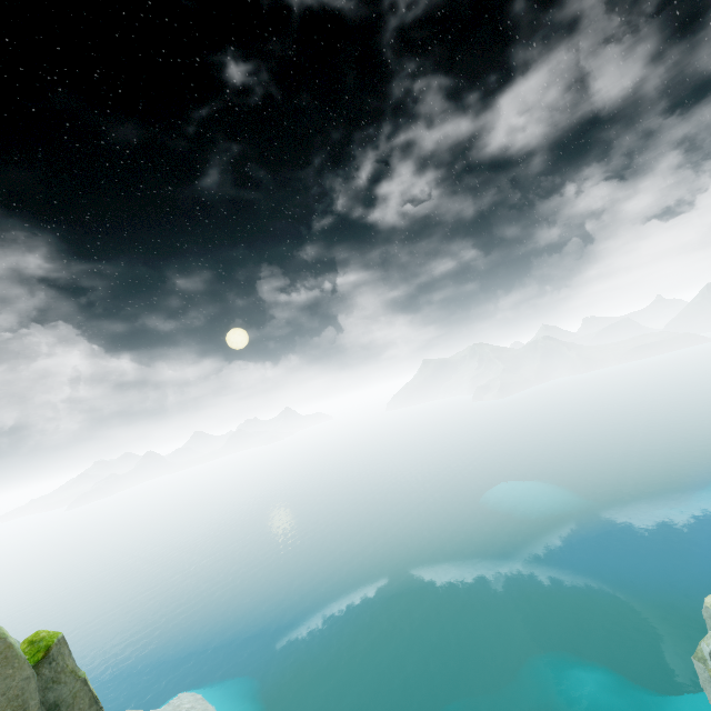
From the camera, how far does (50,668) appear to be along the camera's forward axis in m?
9.66

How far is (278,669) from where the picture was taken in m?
60.2

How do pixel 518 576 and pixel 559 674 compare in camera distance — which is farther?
pixel 518 576

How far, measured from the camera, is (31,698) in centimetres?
888

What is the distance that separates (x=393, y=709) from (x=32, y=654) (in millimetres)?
61573

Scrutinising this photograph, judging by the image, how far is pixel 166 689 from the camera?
67.1 meters

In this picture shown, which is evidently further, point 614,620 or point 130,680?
point 130,680

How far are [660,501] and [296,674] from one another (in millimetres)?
80424

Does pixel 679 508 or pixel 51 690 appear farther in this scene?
pixel 679 508

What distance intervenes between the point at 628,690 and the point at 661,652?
1379 centimetres

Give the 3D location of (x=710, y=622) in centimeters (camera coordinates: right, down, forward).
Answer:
(3189, 2400, 3194)

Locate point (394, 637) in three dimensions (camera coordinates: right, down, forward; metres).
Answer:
(7.02, 50.11, 63.25)

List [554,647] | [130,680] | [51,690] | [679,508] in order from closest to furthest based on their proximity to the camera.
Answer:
[51,690] → [554,647] → [679,508] → [130,680]

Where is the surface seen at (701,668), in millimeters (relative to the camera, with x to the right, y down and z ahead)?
(29203, 26391, 30000)

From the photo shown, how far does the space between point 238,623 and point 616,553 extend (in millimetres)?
78963

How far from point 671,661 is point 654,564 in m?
19.1

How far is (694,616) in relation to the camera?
48.3m

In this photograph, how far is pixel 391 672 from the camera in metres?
57.8

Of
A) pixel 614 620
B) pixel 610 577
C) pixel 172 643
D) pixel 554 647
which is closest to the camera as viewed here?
pixel 554 647

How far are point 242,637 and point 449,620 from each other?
1705 inches

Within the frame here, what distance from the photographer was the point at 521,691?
135 feet

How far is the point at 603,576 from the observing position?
63.7 m

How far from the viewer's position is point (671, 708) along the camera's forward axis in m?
33.4
